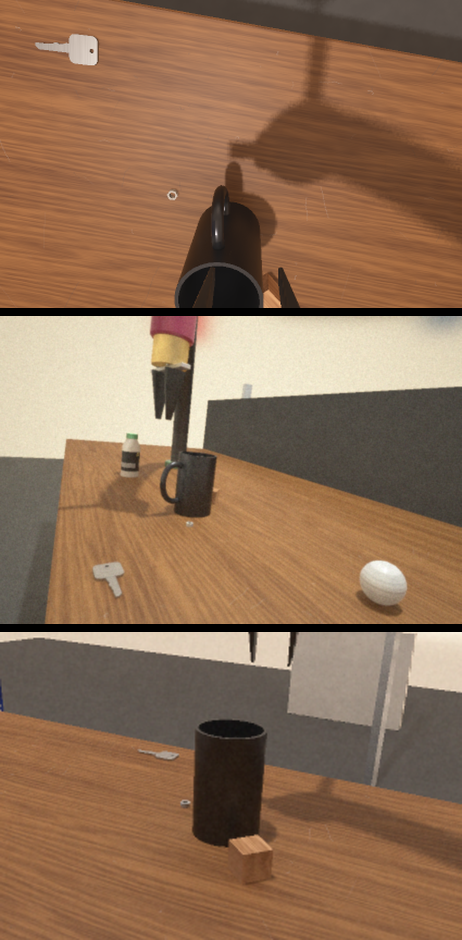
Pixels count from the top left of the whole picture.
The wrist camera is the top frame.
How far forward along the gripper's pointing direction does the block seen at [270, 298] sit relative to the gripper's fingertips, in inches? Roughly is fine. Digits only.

5

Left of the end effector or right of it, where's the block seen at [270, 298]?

right

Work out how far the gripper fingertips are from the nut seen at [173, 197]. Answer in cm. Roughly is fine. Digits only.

18

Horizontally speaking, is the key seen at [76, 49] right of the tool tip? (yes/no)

no

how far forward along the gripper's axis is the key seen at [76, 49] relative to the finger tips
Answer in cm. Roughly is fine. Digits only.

16

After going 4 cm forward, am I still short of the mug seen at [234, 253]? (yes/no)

yes

